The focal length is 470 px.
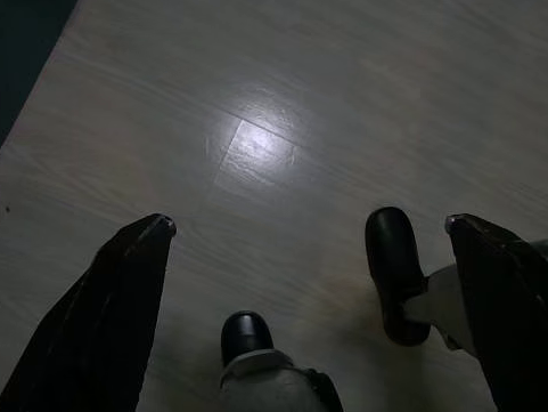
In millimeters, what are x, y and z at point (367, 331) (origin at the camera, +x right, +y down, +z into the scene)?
(124, 166, 623)

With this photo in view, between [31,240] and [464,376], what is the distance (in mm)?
592

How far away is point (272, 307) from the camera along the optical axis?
60.9 cm

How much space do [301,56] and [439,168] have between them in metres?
0.247

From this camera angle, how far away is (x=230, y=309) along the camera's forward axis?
1.968 ft

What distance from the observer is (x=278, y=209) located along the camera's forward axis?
2.028ft

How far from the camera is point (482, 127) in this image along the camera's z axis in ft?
2.132

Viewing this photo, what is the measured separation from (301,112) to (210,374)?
0.360 m

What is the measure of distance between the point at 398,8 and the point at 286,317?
0.459 meters

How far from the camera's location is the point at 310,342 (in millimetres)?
613

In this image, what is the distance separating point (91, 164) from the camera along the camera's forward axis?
595mm

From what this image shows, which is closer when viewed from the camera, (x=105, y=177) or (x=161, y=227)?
(x=161, y=227)

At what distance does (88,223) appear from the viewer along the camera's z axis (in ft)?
1.933

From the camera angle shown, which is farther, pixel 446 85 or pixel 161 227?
pixel 446 85

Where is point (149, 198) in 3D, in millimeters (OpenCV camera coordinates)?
(-160, -11, 599)

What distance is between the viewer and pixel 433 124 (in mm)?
644

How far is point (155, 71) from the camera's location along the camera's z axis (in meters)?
0.614

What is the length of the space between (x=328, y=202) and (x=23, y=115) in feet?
1.347

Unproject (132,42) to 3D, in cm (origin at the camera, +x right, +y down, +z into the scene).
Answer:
(-18.9, -21.9, 61.2)

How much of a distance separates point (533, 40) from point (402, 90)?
225 millimetres

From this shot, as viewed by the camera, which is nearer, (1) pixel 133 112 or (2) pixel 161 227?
(2) pixel 161 227
